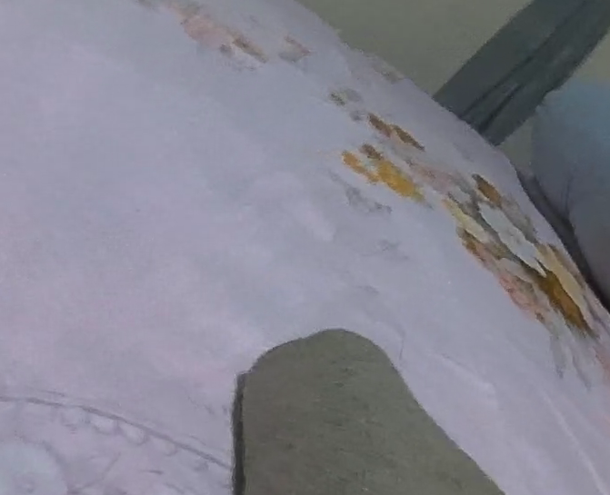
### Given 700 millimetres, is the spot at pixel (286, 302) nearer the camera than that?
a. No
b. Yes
b. Yes

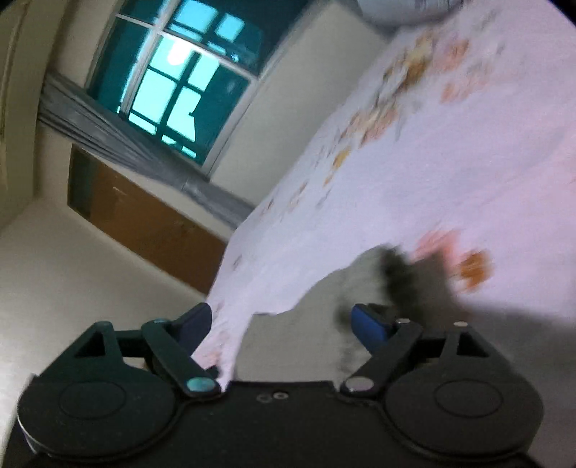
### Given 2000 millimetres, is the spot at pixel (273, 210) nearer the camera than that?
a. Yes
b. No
a. Yes

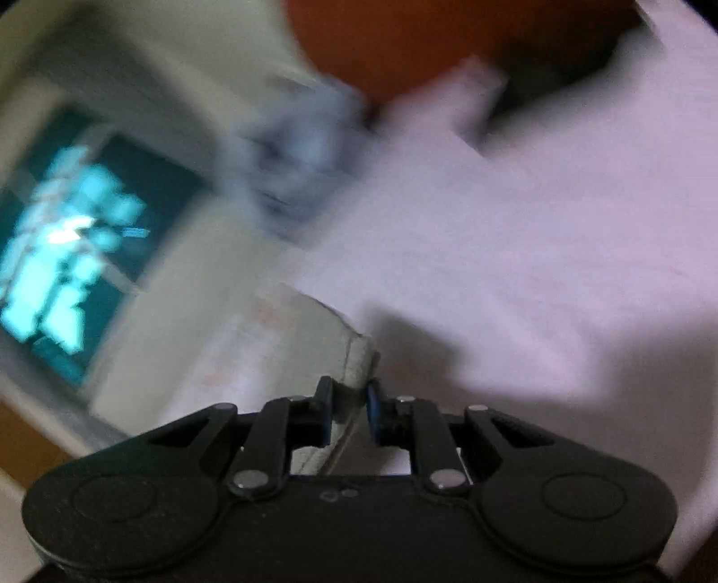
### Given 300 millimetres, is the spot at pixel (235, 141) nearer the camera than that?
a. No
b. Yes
a. No

